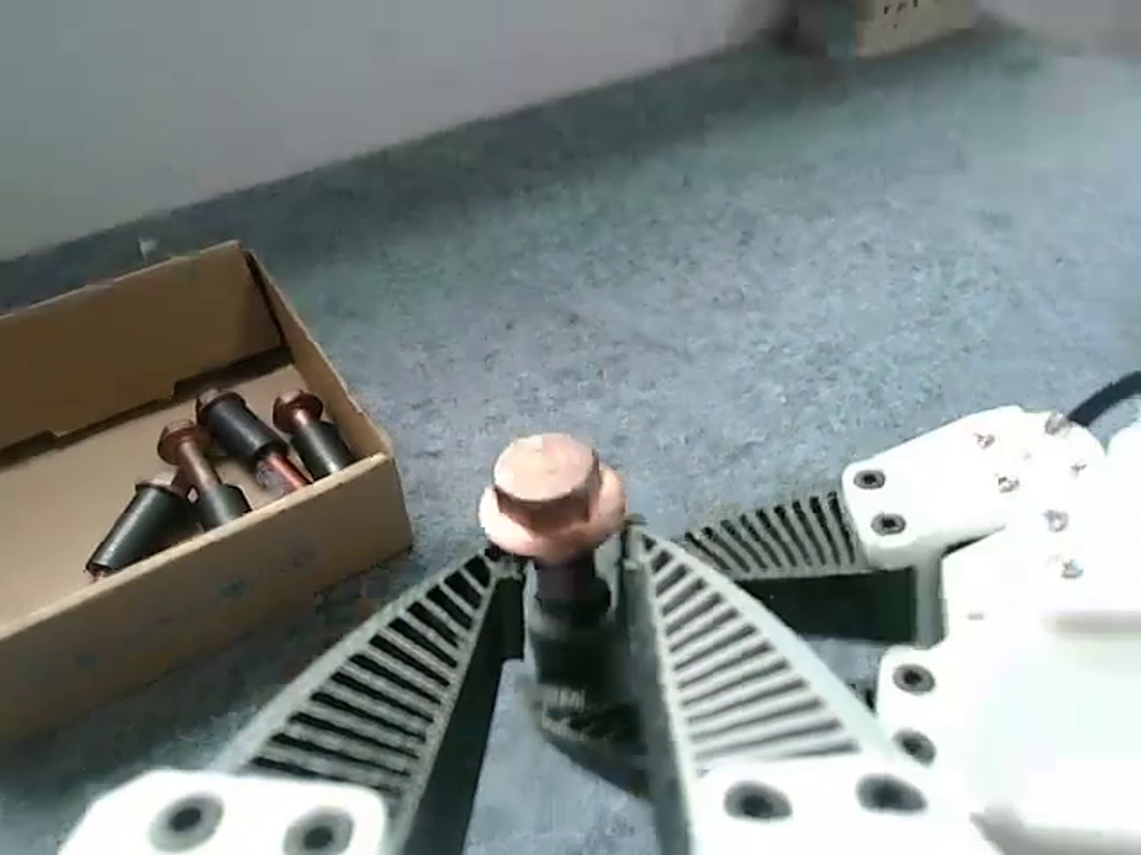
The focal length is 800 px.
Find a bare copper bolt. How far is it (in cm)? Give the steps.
Location: (553, 503)
Endpoints: (532, 558), (579, 442)
Size in the image = √((579 − 532)² + (558 − 442)²) = 125 px
Real size ≈ 1.8 cm
Depth = focal length × real size / size in the image = 800 × 1.8 / 125 = 11.5 cm
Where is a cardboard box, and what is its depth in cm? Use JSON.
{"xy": [104, 364], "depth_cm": 33.0}
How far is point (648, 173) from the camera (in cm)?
48.1
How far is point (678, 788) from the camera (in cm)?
7.8
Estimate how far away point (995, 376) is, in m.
0.353
